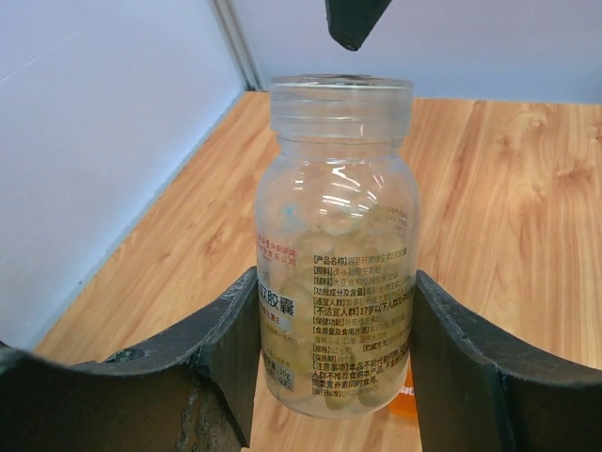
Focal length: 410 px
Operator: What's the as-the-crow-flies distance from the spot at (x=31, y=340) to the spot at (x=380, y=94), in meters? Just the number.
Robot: 0.612
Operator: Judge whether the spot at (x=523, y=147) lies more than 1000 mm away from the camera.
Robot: Nope
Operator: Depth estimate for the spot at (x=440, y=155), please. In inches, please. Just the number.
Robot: 22.5
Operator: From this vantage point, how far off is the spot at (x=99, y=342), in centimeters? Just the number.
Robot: 51.8
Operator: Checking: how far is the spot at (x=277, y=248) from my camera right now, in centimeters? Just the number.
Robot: 11.0
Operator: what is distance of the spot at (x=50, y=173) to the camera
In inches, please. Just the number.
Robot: 22.0
